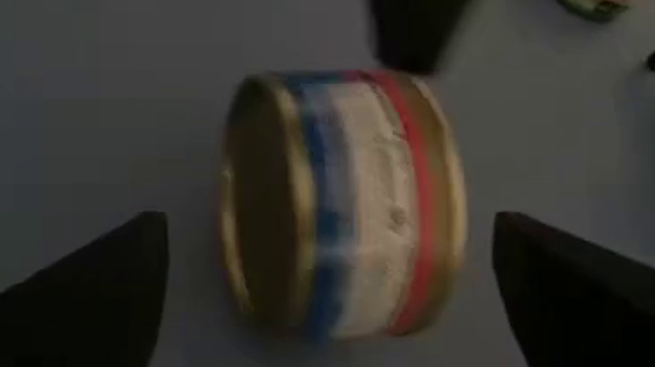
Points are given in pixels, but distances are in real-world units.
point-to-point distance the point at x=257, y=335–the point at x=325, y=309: 5.6 cm
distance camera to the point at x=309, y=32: 28.9 cm
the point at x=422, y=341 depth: 22.4 cm
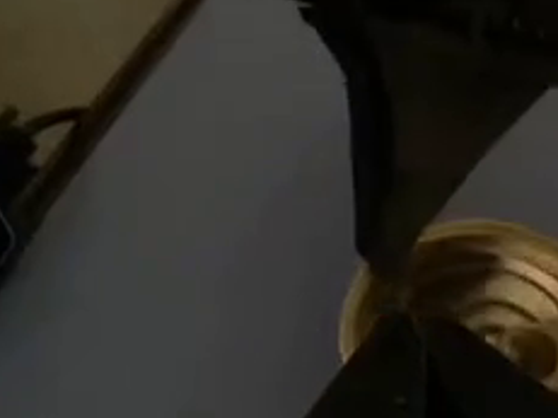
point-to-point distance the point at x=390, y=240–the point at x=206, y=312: 9.3 cm
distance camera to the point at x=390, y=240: 23.6 cm
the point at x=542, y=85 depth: 22.1 cm
